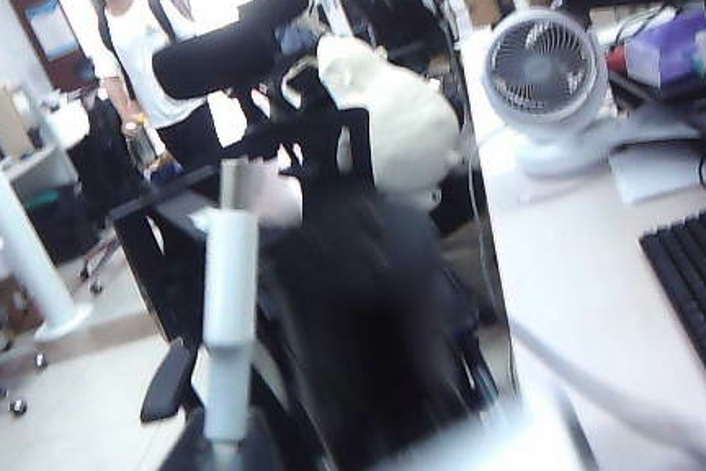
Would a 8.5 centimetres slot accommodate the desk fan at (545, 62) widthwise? No.
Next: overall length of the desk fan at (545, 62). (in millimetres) About 315 millimetres.
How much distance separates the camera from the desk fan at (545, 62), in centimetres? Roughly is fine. About 140 centimetres.
